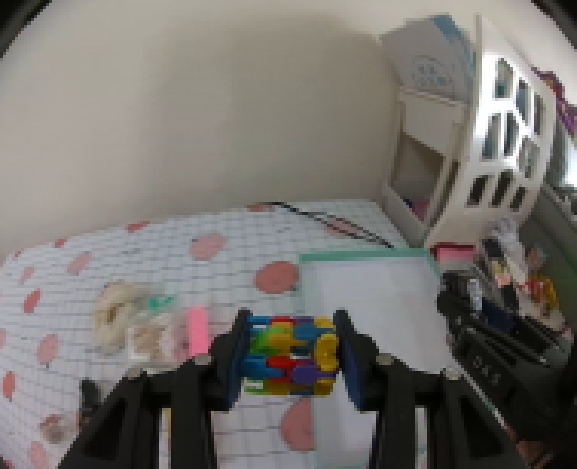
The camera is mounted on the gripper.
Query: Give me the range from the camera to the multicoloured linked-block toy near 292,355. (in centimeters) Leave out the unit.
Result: 8.8
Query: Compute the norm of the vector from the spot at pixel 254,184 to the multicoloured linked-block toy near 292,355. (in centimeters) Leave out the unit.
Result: 51.0
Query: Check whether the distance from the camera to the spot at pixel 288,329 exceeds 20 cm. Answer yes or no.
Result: No
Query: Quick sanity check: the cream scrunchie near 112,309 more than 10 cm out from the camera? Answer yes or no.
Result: Yes
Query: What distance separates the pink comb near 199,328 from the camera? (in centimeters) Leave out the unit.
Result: 25.5
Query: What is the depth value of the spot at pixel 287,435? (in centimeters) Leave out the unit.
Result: 17.8
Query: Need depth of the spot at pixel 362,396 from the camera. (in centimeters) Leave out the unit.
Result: 5.9
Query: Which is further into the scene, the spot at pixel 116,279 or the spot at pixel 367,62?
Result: spot at pixel 367,62
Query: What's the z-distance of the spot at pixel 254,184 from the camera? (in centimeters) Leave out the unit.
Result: 56.1
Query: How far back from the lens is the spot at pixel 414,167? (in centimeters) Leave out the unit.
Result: 59.6
